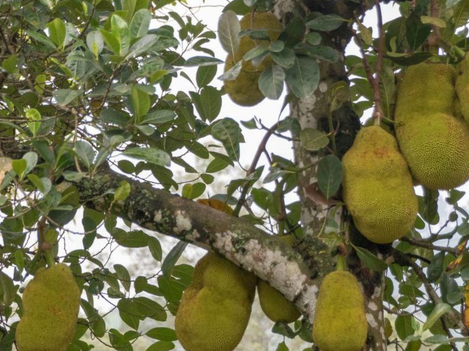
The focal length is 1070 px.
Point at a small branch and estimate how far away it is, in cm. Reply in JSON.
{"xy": [253, 166], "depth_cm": 356.0}
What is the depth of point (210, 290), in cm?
348.4
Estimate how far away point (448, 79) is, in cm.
336.8
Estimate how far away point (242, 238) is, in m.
3.311
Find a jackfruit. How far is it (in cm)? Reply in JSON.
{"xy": [379, 187], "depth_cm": 316.5}
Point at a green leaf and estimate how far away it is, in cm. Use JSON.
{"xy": [149, 155], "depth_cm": 301.0}
